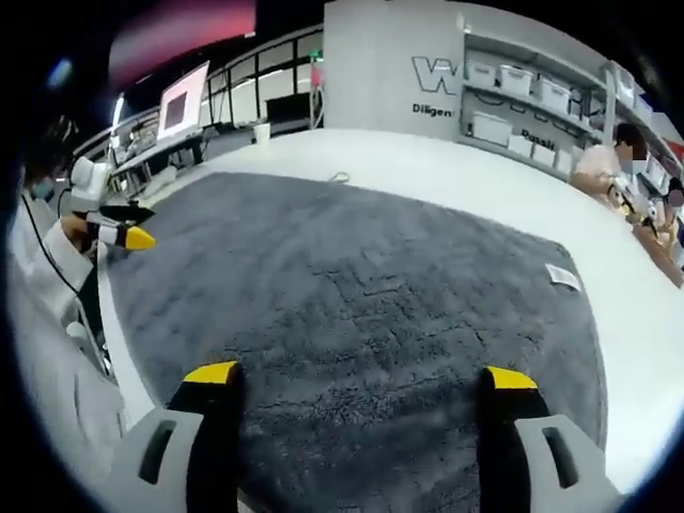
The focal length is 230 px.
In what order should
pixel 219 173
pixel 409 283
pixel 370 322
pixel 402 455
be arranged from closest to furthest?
pixel 402 455
pixel 370 322
pixel 409 283
pixel 219 173

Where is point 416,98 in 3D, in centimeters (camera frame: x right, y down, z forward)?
(71.2, -194.9, 204.2)

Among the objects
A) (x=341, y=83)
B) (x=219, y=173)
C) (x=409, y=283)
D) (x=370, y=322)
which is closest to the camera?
(x=370, y=322)

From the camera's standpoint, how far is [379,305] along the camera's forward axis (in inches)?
5.92

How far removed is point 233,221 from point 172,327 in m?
0.16

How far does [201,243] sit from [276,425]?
0.692 ft

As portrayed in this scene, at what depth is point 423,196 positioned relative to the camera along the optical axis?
302 millimetres

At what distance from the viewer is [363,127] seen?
249.1 cm

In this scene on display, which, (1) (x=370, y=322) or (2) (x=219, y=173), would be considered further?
(2) (x=219, y=173)

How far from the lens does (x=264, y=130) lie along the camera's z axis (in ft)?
2.49

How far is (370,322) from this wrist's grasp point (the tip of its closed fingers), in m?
0.02

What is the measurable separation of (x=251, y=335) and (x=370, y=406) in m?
0.08

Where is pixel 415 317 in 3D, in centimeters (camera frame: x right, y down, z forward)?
(3.9, 3.4, 14.2)

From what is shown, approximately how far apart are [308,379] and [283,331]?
3.7cm

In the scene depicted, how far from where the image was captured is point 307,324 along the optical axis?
138 millimetres

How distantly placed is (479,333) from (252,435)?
0.15m

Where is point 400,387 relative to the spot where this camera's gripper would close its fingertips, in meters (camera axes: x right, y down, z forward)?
(0.013, 0.009, -0.022)

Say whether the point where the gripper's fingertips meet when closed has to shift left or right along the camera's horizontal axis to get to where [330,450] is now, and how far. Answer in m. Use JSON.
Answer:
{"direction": "left", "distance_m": 0.023}

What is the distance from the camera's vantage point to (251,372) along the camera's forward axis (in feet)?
0.36

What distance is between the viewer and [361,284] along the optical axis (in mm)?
166

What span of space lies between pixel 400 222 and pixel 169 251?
27.2cm

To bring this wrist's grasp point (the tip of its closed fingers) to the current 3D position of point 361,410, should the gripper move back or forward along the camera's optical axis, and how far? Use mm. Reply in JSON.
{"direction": "back", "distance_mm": 31}

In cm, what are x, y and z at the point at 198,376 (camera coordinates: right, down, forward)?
(-7.5, 5.3, 8.0)

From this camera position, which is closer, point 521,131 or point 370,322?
point 370,322

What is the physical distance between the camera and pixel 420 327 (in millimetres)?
136

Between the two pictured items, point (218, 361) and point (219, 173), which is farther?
point (219, 173)

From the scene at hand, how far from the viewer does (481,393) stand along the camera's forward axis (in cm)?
9.2
